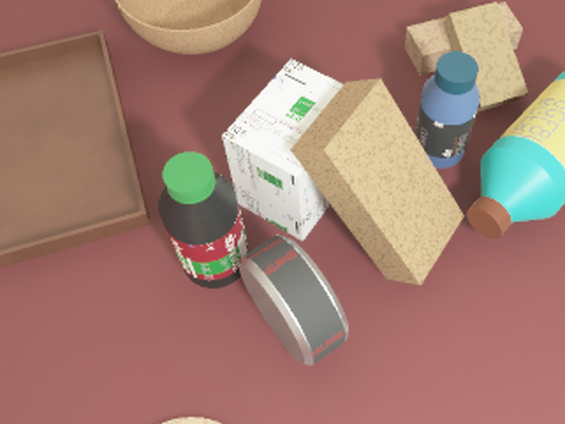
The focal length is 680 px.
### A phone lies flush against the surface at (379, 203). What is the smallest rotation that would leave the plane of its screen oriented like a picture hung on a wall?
38°

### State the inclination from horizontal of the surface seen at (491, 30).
24°

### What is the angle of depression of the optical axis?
60°

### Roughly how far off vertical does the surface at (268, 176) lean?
0°

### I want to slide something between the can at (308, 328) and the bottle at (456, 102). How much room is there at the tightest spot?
5.8 in

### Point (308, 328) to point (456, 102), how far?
7.8 in

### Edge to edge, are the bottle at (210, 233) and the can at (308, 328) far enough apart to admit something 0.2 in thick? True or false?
True

